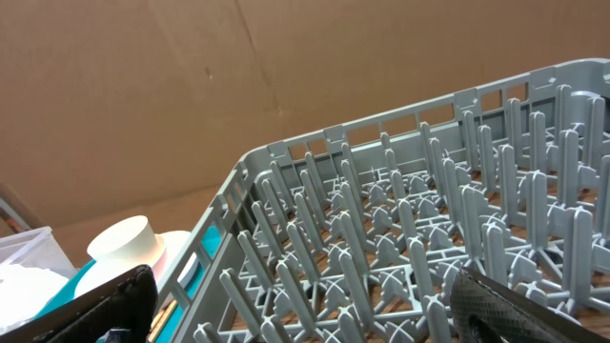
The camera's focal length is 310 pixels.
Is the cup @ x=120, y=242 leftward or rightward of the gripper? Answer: left
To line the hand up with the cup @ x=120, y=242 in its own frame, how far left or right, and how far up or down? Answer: left by 22.6cm, then down by 16.8cm
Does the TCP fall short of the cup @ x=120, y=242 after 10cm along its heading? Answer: yes
